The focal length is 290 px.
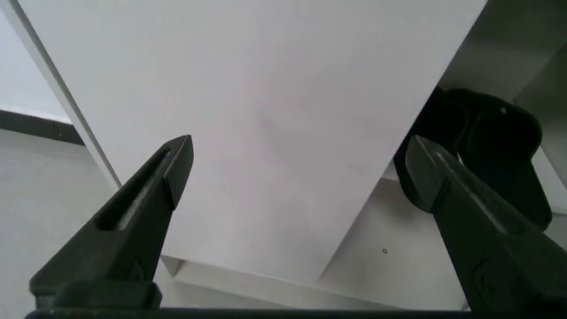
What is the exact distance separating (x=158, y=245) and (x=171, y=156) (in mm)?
31

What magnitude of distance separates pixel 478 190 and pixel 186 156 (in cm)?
10.4

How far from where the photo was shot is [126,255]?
0.071m

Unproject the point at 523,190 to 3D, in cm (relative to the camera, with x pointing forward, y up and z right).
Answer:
(29.7, -3.4, 25.0)

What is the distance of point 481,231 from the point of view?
7.8 centimetres

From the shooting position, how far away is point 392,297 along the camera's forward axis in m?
0.422

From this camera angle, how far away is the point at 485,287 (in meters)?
0.077

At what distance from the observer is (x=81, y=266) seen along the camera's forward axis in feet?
0.210

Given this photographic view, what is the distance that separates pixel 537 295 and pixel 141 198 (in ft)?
0.334

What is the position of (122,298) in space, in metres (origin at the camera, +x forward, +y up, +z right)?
(0.057, -0.028, -0.032)

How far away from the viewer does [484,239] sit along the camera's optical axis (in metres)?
0.077

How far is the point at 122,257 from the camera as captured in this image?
69 millimetres

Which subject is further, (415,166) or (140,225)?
(415,166)

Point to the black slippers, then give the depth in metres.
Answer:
(497, 151), 0.320 metres

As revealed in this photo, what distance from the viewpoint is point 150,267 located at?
8.6 centimetres

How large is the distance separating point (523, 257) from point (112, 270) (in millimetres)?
95

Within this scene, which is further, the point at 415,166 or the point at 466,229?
the point at 415,166

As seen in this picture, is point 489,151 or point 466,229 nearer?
point 466,229
